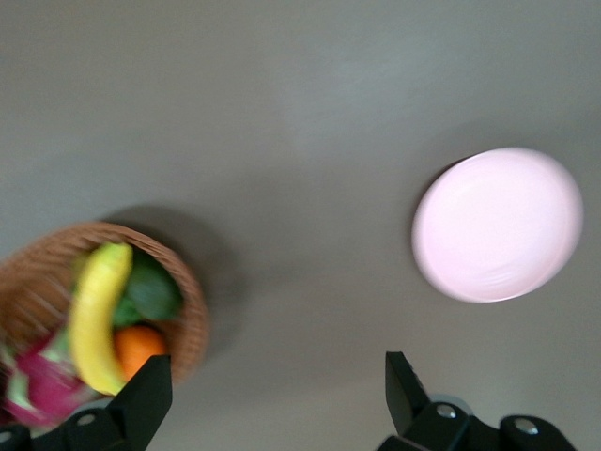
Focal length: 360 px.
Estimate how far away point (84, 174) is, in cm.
47.4
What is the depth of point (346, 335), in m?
0.52
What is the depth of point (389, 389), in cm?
14.4
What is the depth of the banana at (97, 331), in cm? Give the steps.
Real span ≈ 16.7 cm
Edge pixels: (94, 388), (102, 245)
Span in pixels = √((102 − 94)² + (388 − 245)²) = 143 px
Distance = focal length × real span / span in pixels = 360 × 16.7 / 143 = 42.0 cm
